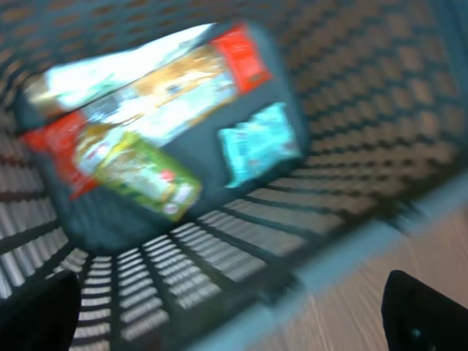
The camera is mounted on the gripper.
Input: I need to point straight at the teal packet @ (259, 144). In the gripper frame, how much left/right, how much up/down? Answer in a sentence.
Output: Aligning the claw with the teal packet @ (259, 144) in the end effector's frame takes 5 cm right and 8 cm down.
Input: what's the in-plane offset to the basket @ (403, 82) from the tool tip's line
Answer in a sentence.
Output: Move 19 cm right and 2 cm up.
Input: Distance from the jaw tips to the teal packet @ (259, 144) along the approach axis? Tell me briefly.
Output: 33 cm along the approach axis.
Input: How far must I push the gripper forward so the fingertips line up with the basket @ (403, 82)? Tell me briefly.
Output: The basket @ (403, 82): 27 cm.
